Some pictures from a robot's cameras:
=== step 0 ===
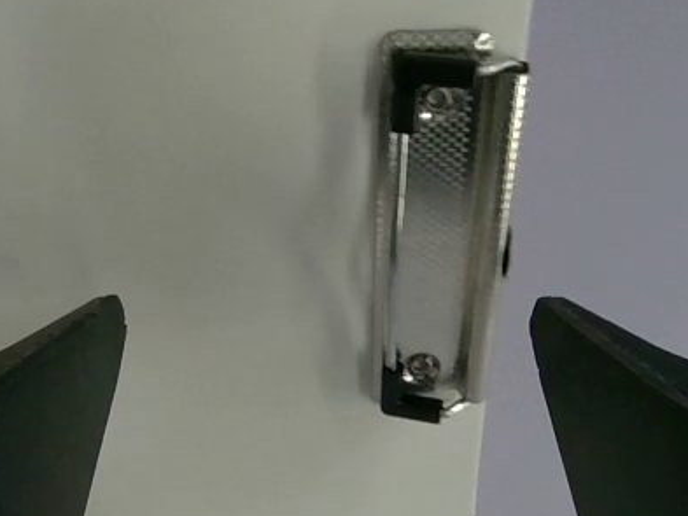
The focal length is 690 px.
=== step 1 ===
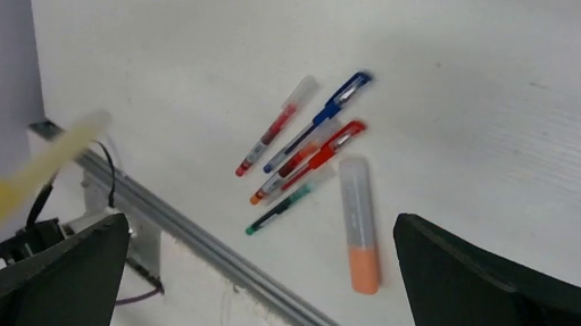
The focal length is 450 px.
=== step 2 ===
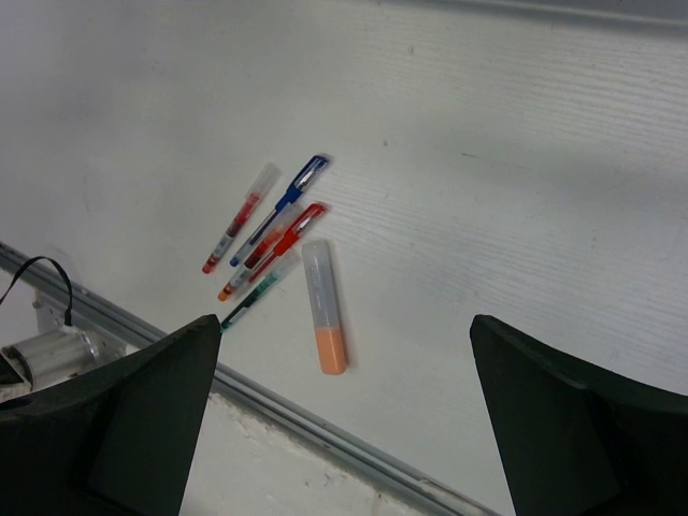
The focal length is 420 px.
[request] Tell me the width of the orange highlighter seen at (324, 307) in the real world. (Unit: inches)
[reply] My estimate is 1.0 inches.
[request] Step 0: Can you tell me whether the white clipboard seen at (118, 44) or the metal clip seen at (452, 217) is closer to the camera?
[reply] I'd say the white clipboard.
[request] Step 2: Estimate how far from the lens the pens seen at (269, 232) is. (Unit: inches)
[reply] Its depth is about 14.9 inches.
